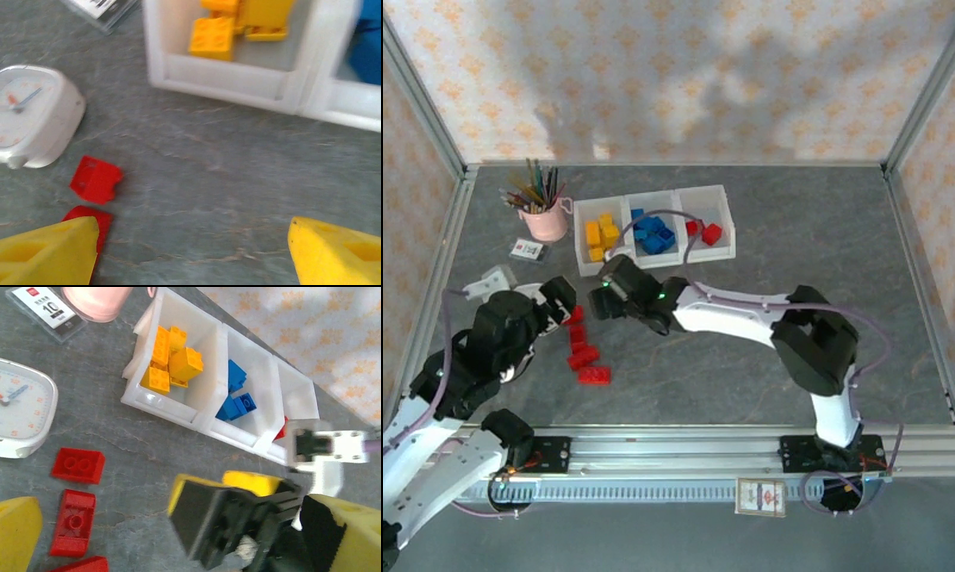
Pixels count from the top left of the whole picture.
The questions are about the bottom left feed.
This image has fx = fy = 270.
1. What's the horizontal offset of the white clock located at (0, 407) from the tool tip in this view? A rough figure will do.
Left by 6 in.
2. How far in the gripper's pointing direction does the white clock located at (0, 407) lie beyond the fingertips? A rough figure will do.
~6 in.
